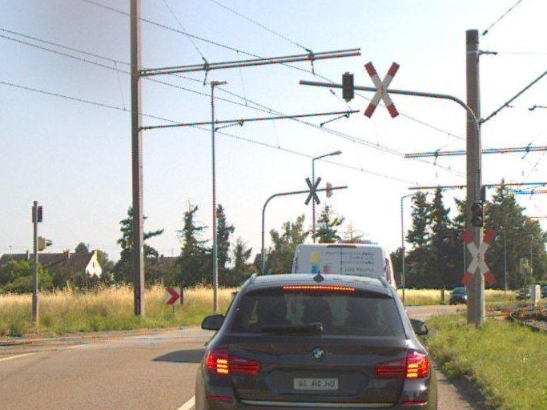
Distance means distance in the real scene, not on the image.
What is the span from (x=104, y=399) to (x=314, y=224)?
2352 inches

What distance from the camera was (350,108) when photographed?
36.8 m

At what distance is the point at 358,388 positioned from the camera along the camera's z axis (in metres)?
8.88

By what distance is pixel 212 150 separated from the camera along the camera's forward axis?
50.1 metres

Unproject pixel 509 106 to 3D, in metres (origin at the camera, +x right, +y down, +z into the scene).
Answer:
(6.14, -2.43, 33.58)

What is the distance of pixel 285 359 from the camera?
29.3ft

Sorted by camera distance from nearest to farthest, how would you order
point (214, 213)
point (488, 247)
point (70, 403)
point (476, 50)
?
point (70, 403)
point (488, 247)
point (476, 50)
point (214, 213)

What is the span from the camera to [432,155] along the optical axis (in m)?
62.0

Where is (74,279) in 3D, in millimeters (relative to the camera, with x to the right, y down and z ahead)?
(-6168, 2230, 40433)

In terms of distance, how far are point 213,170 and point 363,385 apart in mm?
41292

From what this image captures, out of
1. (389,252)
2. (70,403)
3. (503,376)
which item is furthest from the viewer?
(389,252)

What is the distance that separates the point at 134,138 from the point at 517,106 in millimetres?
12444

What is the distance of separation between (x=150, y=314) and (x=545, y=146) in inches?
1002

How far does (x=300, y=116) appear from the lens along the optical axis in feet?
123

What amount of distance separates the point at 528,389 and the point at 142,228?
26891 mm

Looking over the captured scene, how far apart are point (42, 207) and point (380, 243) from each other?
14.1m

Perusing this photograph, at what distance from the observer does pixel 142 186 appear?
40059 mm

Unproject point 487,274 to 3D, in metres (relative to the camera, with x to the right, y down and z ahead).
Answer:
(4.98, 1.53, 29.87)

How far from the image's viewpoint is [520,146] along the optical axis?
6085cm

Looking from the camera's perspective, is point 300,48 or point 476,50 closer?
point 476,50

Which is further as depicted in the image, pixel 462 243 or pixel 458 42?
pixel 458 42

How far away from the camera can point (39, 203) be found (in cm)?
3429

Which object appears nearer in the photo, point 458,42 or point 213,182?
point 458,42
